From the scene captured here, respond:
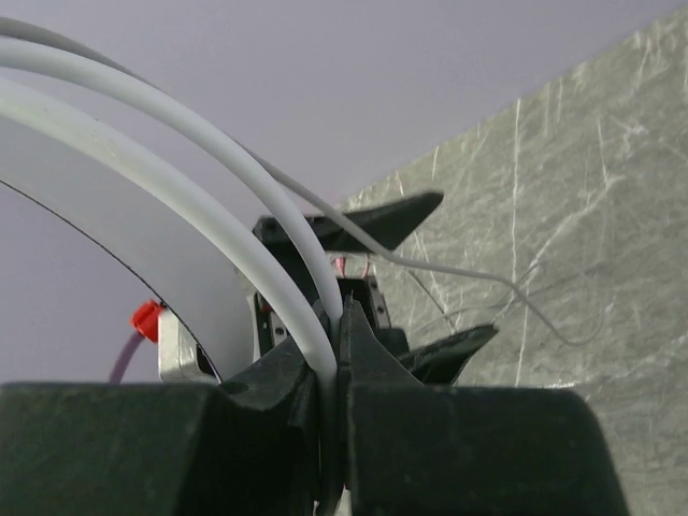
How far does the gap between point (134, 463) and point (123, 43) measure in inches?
26.02

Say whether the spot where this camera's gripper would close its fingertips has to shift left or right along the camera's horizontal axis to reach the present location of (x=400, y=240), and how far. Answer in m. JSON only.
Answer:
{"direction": "right", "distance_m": 0.040}

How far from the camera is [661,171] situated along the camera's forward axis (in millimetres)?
484

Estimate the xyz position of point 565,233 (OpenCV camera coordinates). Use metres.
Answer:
(0.275, -0.028, 0.541)

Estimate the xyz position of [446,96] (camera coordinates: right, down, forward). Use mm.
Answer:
(146, -246, 649)

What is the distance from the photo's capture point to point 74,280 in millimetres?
841

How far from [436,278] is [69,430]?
0.649 meters

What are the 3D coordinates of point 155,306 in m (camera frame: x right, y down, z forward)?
(-0.114, 0.030, 0.244)

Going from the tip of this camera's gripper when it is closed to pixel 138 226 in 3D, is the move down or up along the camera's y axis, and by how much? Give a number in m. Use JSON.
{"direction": "up", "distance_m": 0.026}

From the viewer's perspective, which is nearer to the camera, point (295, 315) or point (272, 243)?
point (295, 315)

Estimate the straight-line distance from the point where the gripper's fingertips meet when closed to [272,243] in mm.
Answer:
143

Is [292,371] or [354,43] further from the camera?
[354,43]

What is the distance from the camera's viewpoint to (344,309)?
0.431ft

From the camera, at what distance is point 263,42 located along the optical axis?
0.555 meters

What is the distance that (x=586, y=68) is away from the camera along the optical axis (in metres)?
0.587

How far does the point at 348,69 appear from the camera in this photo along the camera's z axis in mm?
599

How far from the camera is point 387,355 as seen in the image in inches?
3.68

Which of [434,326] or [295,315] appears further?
[434,326]

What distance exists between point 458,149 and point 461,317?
11.21 inches

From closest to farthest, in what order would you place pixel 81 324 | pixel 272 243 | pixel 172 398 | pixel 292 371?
1. pixel 172 398
2. pixel 292 371
3. pixel 272 243
4. pixel 81 324

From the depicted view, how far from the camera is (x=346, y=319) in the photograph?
12.1cm

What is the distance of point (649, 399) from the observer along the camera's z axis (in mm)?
431

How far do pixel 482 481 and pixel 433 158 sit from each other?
747 mm

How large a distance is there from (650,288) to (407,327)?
32.9cm

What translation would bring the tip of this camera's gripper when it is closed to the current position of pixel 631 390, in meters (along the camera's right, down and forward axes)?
(0.302, 0.125, 0.294)

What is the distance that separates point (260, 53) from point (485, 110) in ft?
1.171

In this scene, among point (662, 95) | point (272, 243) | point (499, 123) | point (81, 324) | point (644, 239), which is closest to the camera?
point (272, 243)
